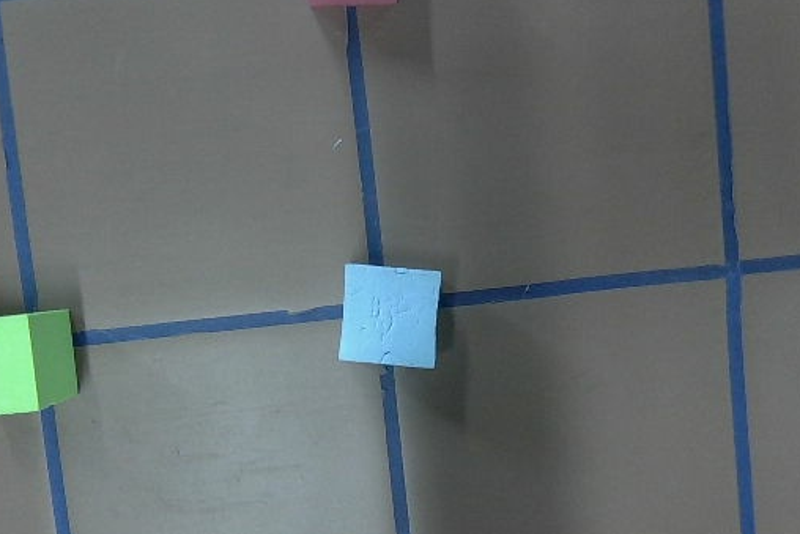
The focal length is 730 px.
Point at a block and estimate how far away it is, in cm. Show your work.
Position in the image: (3, 366)
Edges: (0, 316), (11, 412)
Size in the image = √((11 - 0)² + (412 - 316)²) = 97 px
Physical size ≈ 5.9 cm
Depth = focal length · physical size / size in the image = 730 · 5.9 / 97 = 44.4 cm
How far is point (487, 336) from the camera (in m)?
0.496
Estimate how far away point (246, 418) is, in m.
0.504
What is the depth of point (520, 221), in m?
0.490
